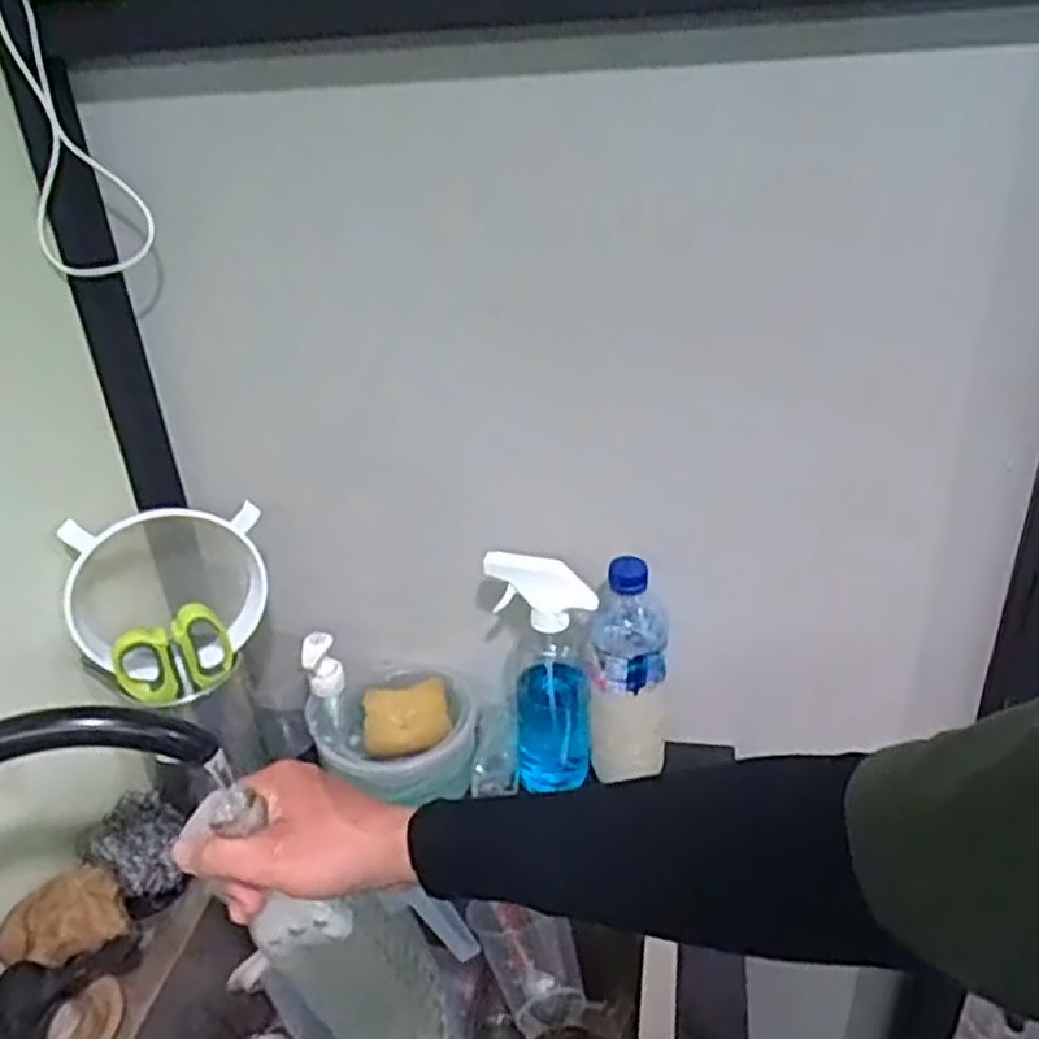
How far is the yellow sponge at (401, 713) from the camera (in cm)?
81.1
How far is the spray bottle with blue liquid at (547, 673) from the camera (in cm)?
79.0
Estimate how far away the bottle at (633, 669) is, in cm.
77.0
